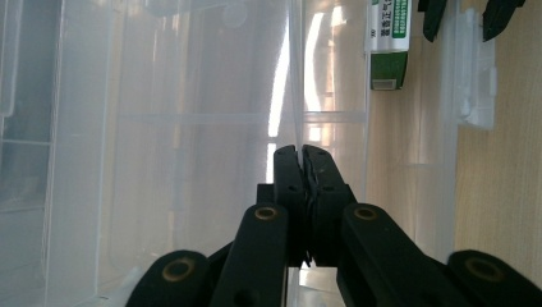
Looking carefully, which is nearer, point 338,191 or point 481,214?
point 338,191

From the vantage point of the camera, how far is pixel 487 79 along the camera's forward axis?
0.19m

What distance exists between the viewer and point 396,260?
56mm

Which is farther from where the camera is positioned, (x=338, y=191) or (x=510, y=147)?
(x=510, y=147)

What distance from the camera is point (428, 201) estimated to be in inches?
9.69

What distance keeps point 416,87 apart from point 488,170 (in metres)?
0.09

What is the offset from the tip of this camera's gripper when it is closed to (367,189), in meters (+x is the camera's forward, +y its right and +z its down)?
(0.152, 0.082, 0.028)

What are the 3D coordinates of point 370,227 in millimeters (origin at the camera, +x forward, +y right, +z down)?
(67, 24, 18)

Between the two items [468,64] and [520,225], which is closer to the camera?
[468,64]

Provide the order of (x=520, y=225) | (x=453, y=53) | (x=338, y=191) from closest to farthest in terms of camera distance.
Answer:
1. (x=338, y=191)
2. (x=453, y=53)
3. (x=520, y=225)

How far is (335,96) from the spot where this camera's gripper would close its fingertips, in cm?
17.6

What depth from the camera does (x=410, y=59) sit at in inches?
10.10

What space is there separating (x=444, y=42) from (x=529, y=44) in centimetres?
12.4

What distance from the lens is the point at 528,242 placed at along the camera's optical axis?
220 mm

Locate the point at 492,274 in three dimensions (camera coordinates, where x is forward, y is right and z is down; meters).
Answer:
(0.055, 0.045, 0.024)

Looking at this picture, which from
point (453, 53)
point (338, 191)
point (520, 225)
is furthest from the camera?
point (520, 225)

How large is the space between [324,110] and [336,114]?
0.01m

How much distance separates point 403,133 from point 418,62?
67mm

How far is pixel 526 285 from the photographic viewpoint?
2.05 inches

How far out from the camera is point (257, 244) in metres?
0.06

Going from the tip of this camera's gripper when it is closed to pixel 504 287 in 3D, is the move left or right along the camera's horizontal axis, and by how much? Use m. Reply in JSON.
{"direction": "right", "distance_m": 0.034}

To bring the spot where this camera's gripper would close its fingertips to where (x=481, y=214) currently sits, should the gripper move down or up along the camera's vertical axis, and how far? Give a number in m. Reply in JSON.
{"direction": "down", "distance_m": 0.044}

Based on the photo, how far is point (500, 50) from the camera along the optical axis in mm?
231

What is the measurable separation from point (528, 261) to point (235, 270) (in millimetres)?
275

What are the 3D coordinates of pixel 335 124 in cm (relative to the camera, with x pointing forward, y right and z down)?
(27.0, 6.2, -2.7)

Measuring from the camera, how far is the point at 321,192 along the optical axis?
3.18 inches

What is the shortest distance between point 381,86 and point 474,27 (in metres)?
0.09
